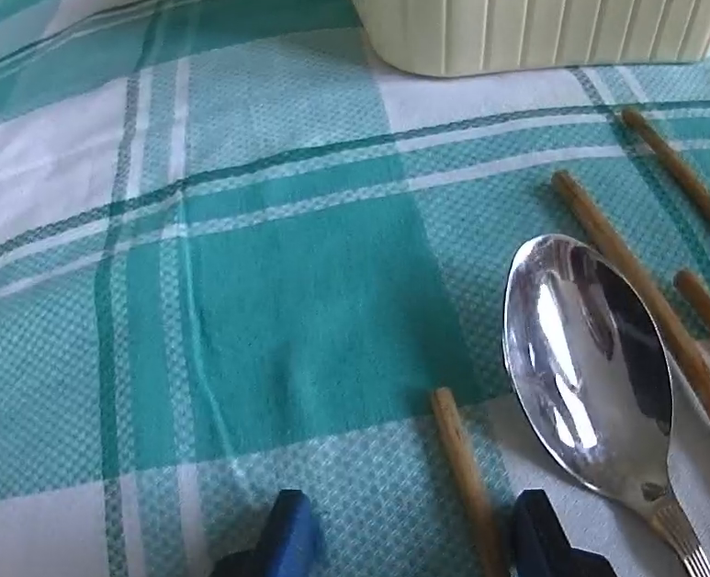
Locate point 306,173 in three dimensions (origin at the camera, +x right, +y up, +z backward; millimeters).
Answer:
(-16, 37, -179)

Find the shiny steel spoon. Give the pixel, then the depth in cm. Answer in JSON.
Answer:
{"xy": [587, 370], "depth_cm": 11.6}

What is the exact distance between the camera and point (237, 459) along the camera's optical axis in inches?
5.11

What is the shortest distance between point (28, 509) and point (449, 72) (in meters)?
0.198

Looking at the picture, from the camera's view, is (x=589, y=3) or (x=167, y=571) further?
(x=589, y=3)

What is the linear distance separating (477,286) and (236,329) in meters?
0.065

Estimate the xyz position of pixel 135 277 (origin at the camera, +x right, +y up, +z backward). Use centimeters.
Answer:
(-6.7, 0.5, -16.4)

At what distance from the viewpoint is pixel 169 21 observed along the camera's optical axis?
25.5 cm

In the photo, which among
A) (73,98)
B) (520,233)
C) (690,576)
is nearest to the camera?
(690,576)

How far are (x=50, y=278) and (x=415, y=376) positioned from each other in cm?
12.3

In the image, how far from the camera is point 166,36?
246 millimetres

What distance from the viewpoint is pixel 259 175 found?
0.181m

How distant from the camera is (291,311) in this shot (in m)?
0.151

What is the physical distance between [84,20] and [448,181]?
0.249 m

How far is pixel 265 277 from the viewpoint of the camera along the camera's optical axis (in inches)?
6.23

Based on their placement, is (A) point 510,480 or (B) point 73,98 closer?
(A) point 510,480

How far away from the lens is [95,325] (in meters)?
0.156

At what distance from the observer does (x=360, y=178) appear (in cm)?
17.6
